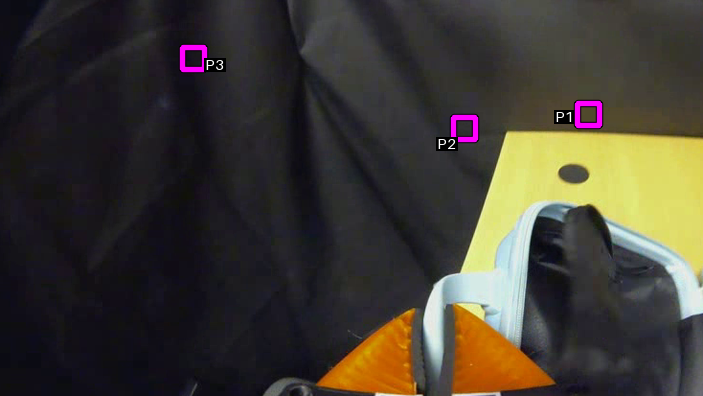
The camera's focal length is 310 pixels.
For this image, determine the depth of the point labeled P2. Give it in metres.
0.487 m
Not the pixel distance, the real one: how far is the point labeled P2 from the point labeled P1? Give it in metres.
0.213 m
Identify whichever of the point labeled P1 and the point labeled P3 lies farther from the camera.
The point labeled P3
